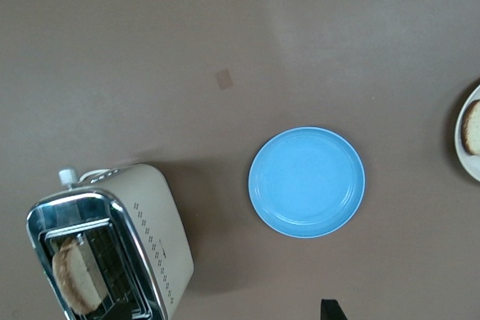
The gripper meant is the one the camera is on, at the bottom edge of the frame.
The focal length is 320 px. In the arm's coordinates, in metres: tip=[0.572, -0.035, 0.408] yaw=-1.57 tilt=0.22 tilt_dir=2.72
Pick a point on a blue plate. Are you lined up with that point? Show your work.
Blue plate: pixel (307, 172)
Going straight down, the gripper lands at: (264, 155)
Offset right in the picture ≈ 0.076 m
Offset up in the picture ≈ -0.031 m
Picture right, in the arm's axes = (cos(yaw), sin(yaw)) = (cos(-1.57), sin(-1.57)) = (0.001, -1.000)
Picture up, in the arm's axes = (-sin(yaw), cos(yaw)) = (1.000, 0.001)
Move = offset right × picture right + offset up × picture up = 0.076 × (0.001, -1.000) + (-0.031) × (1.000, 0.001) = (-0.031, -0.076) m
Goal = tip + move = (0.572, -0.035) + (-0.031, -0.076) = (0.541, -0.111) m
Distance to move = √((-0.031)² + (-0.076)²) = 0.082 m
Lined up (within 0.02 m)? 0.082 ≥ 0.02, so no
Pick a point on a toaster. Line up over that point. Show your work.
Toaster: pixel (119, 211)
Going straight down, the gripper lands at: (264, 155)
Offset right in the picture ≈ -0.182 m
Offset up in the picture ≈ -0.041 m
Picture right, in the arm's axes = (cos(yaw), sin(yaw)) = (cos(-1.57), sin(-1.57)) = (0.001, -1.000)
Picture up, in the arm's axes = (-sin(yaw), cos(yaw)) = (1.000, 0.001)
Move = offset right × picture right + offset up × picture up = -0.182 × (0.001, -1.000) + (-0.041) × (1.000, 0.001) = (-0.041, 0.182) m
Goal = tip + move = (0.572, -0.035) + (-0.041, 0.182) = (0.531, 0.147) m
Distance to move = √((-0.041)² + 0.182²) = 0.187 m
Lined up before the move (within 0.02 m)? 0.187 ≥ 0.02, so no
